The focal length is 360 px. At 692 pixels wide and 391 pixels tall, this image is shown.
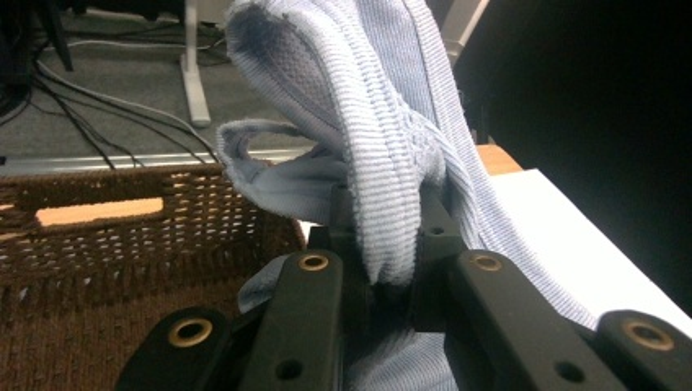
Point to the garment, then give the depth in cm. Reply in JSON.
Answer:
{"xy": [384, 163], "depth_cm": 8.2}

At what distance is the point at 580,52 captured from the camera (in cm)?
105.1

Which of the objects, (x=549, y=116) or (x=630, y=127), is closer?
(x=630, y=127)

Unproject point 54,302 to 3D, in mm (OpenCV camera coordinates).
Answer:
(-237, 86, 286)

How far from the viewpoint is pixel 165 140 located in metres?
1.308

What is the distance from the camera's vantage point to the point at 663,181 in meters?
0.790

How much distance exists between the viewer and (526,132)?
121.8cm

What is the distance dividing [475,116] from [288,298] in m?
1.648

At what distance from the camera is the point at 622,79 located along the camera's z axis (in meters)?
0.905

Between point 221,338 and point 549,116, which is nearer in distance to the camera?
point 221,338

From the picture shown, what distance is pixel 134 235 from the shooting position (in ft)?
0.979

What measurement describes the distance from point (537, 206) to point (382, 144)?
60.1 centimetres

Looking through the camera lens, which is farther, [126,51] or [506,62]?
[126,51]

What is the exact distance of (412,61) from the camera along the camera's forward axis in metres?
0.117

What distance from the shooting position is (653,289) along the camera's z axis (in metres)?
0.535

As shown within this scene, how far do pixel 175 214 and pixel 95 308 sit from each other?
101mm

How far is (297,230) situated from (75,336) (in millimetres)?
195

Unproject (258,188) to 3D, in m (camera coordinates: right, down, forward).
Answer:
(-0.032, -0.003, 0.132)
